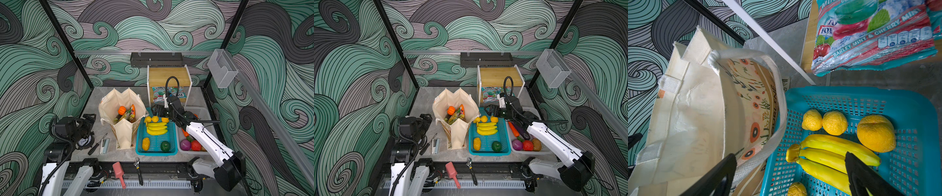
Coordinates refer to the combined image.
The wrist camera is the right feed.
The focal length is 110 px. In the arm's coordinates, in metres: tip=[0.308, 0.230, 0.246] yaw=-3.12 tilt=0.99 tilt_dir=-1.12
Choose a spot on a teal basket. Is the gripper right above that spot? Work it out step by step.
Teal basket: pixel (916, 104)
Where the gripper would land: (835, 150)
Gap right in the picture ≈ 0.133 m
Gap up in the picture ≈ 0.058 m
Picture right, in the arm's axes = (cos(yaw), sin(yaw)) = (cos(-3.12), sin(-3.12)) = (-1.000, -0.022)
Picture up, in the arm's axes = (-sin(yaw), cos(yaw)) = (0.022, -1.000)
Move = gap right × picture right + gap up × picture up = 0.133 × (-1.000, -0.022) + 0.058 × (0.022, -1.000) = (-0.132, -0.061) m
Target = tip + move = (0.308, 0.230) + (-0.132, -0.061) = (0.176, 0.169) m
Length of the move = √((-0.132)² + (-0.061)²) = 0.145 m
Lined up (within 0.02 m)? 0.145 ≥ 0.02, so no
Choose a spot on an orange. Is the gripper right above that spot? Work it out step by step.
Orange: pixel (876, 133)
Where the gripper would land: (835, 150)
Gap right in the picture ≈ 0.081 m
Gap up in the picture ≈ 0.027 m
Picture right, in the arm's axes = (cos(yaw), sin(yaw)) = (cos(-3.12), sin(-3.12)) = (-1.000, -0.022)
Picture up, in the arm's axes = (-sin(yaw), cos(yaw)) = (0.022, -1.000)
Move = gap right × picture right + gap up × picture up = 0.081 × (-1.000, -0.022) + 0.027 × (0.022, -1.000) = (-0.080, -0.029) m
Target = tip + move = (0.308, 0.230) + (-0.080, -0.029) = (0.228, 0.201) m
Length of the move = √((-0.080)² + (-0.029)²) = 0.085 m
Lined up (within 0.02 m)? 0.085 ≥ 0.02, so no
